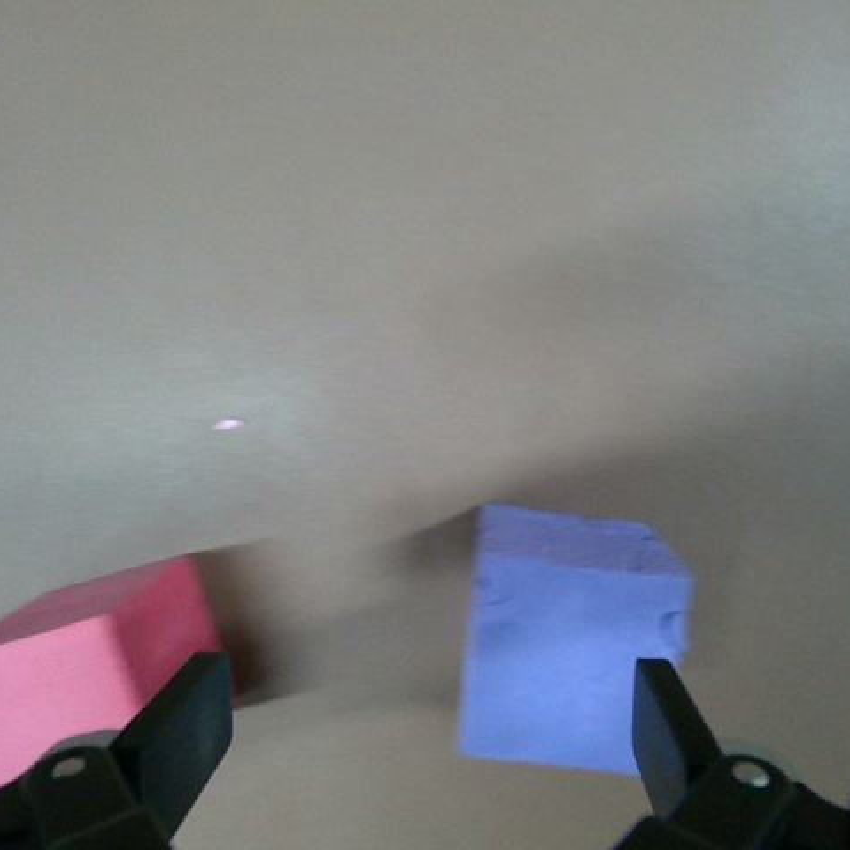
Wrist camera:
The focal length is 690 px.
Hit the pink block at (x=75, y=663) sideways toward the farthest side edge of the frame. Which way is that, right or left?
right

If I stand where the camera is, which way do I move my hand to go from the pink block at (x=75, y=663) to the purple-blue block at (x=583, y=597), left or right?
right

The purple-blue block at (x=583, y=597) lands on which side, left or right, if the image is flipped top-to-bottom?
right

